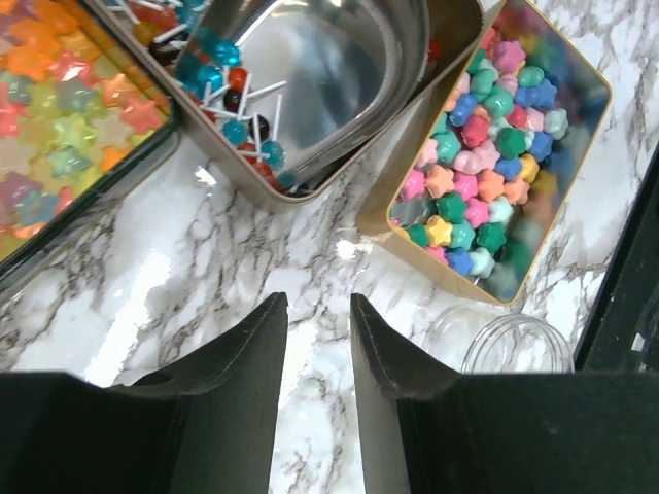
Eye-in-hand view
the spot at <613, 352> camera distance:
373 mm.
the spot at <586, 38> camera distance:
356 mm.
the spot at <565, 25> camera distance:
349 mm.
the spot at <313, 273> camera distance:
279 mm.
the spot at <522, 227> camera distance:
310 mm.
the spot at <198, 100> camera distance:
231 mm.
